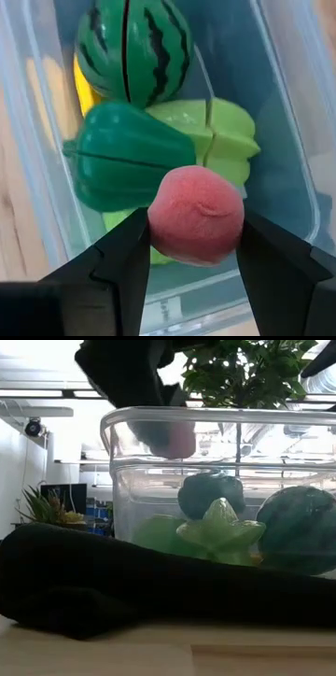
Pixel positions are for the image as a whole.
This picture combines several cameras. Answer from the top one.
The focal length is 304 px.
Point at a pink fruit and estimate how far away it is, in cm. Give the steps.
Position in the image: (195, 215)
Opposite edges: (176, 259), (218, 174)
Size in pixels = sqrt((218 - 176)^2 + (259 - 174)^2) = 95 px
Actual size: about 2.9 cm
Depth = focal length * actual size / size in pixels = 304 * 2.9 / 95 = 9.3 cm
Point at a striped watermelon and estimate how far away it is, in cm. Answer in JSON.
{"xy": [133, 49], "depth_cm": 13.8}
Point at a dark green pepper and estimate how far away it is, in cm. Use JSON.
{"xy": [126, 156], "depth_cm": 12.1}
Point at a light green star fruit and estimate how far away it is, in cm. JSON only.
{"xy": [219, 140], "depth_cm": 15.7}
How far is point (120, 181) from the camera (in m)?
0.122
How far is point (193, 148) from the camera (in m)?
0.134
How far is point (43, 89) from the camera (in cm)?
19.7
